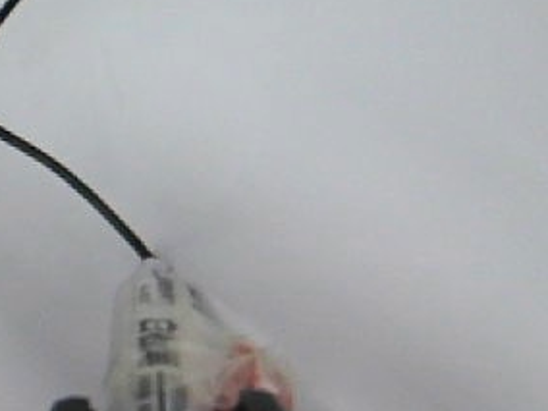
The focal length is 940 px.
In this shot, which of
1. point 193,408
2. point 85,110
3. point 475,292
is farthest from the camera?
point 85,110

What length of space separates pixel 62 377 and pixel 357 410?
0.231 ft

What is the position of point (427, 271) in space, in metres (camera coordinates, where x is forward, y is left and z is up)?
(0.178, -0.028, -0.012)

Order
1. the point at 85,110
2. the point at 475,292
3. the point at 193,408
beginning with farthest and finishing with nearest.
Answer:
the point at 85,110 → the point at 475,292 → the point at 193,408

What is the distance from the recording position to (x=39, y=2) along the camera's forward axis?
0.671 feet

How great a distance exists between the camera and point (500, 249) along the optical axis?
0.567ft

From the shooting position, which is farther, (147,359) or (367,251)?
(367,251)

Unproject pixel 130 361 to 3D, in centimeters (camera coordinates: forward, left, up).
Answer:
(11.0, 1.7, -1.8)

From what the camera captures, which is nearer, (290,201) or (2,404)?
(290,201)

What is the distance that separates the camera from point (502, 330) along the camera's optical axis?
0.174 m

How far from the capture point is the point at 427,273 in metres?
0.178

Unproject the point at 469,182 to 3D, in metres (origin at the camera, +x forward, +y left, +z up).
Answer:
(0.173, -0.034, 0.004)

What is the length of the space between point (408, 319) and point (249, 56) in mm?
59

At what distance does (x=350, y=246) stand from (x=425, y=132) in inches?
1.02

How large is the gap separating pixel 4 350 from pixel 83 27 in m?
0.079

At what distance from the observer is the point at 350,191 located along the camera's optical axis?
0.182 m

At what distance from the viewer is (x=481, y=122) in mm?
171

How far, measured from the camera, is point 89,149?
20.4 centimetres

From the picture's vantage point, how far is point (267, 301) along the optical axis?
0.192 meters

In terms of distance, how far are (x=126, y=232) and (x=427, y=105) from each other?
6.9 centimetres

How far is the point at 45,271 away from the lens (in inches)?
8.37

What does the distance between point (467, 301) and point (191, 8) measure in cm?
7.8

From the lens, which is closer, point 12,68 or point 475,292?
point 475,292
